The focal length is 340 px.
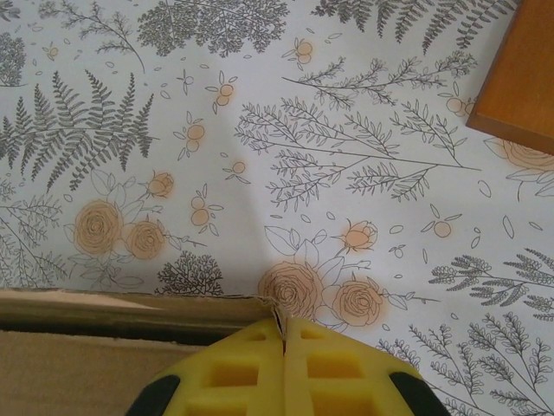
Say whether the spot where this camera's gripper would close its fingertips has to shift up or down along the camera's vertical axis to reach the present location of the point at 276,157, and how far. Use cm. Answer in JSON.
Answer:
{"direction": "up", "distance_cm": 6.9}

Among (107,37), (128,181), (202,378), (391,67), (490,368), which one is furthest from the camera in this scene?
(107,37)

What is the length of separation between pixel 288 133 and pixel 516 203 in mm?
141

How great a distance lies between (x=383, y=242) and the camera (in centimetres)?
20.1

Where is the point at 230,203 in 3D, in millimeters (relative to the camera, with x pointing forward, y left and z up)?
(225, 32, 3)

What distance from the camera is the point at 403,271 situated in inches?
7.73

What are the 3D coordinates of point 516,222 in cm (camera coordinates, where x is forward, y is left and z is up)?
(18.8, -13.3, -0.8)

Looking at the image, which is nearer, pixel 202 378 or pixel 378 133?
pixel 202 378

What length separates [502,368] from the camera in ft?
0.584

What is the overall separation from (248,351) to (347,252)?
139mm

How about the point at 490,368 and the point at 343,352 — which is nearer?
the point at 343,352

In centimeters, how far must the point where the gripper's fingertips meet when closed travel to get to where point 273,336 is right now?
1.4

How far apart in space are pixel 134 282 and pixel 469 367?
8.30 inches

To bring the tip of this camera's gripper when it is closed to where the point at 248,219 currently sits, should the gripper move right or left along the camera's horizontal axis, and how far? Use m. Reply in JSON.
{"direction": "left", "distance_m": 0.022}

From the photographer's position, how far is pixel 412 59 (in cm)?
21.7

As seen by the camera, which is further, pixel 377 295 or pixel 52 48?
pixel 52 48

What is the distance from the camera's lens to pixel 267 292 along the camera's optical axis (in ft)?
0.691

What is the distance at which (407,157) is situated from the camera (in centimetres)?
20.7

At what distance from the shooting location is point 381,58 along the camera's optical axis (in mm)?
221

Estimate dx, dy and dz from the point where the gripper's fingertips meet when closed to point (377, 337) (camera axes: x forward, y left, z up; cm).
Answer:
(10.0, -5.5, -3.9)

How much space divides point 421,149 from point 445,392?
0.452ft

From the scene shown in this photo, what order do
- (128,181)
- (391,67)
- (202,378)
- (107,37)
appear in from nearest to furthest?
(202,378)
(391,67)
(128,181)
(107,37)

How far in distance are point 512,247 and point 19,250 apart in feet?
1.098

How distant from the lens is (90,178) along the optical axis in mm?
252

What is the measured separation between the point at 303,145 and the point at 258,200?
0.153 ft

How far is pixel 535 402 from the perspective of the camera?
173 mm

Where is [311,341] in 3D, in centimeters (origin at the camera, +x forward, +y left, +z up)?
(7.6, -0.7, -3.0)
